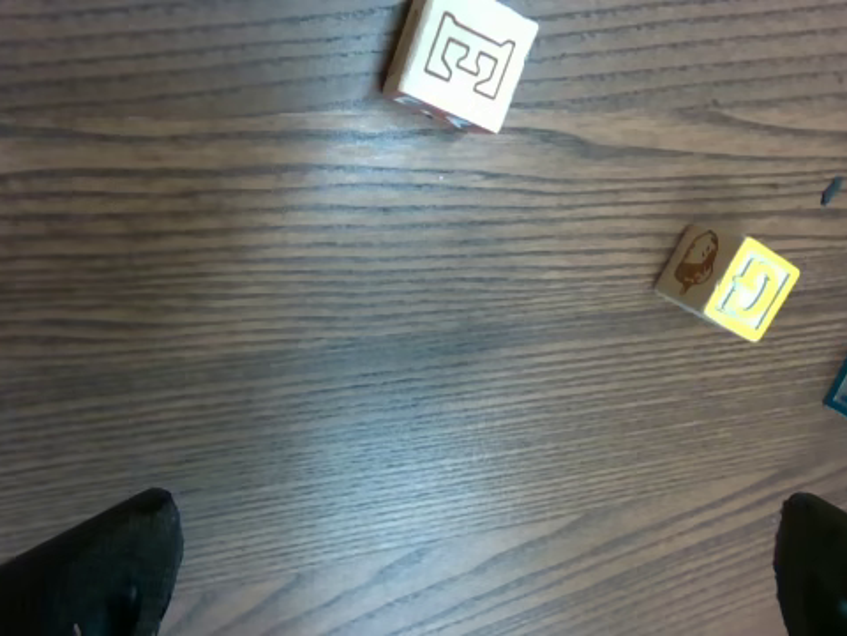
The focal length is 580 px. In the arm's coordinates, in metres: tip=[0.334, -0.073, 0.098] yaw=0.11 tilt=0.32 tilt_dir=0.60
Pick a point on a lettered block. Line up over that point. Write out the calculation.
Lettered block: pixel (727, 280)
Where the gripper would land: (376, 324)
Offset right in the image ≈ 0.115 m
Offset up in the image ≈ 0.017 m
Image right, in the arm's axes = (cos(yaw), sin(yaw)) = (cos(0.11), sin(0.11)) = (0.994, 0.110)
Image up, in the arm's axes = (-sin(yaw), cos(yaw)) = (-0.110, 0.994)
Move = offset right · image right + offset up · image up = 0.115 · (0.994, 0.110) + 0.017 · (-0.110, 0.994) = (0.112, 0.030) m
Goal = tip + move = (0.334, -0.073) + (0.112, 0.030) = (0.446, -0.043) m
Distance to move = √(0.112² + 0.030²) = 0.116 m
Lined up before moving (within 0.02 m)? 0.116 ≥ 0.02, so no
